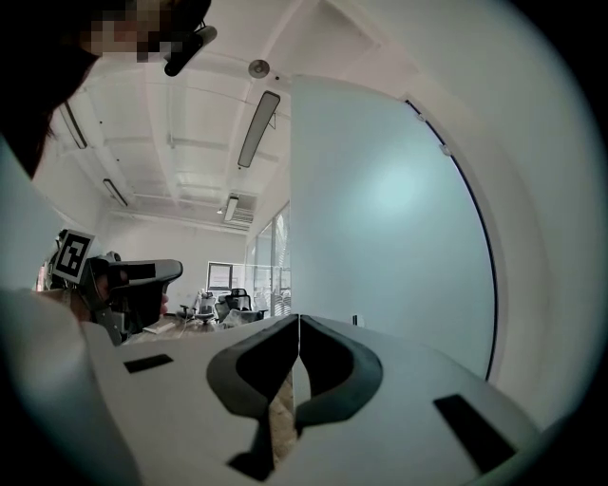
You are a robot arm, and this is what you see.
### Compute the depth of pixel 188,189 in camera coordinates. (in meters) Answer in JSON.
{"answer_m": 3.31}

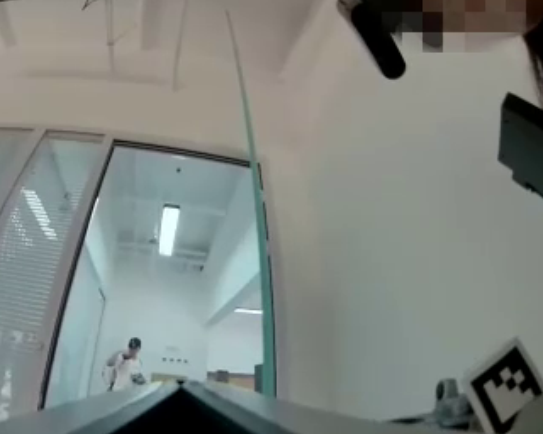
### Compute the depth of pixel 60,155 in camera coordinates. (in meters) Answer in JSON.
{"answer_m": 1.08}

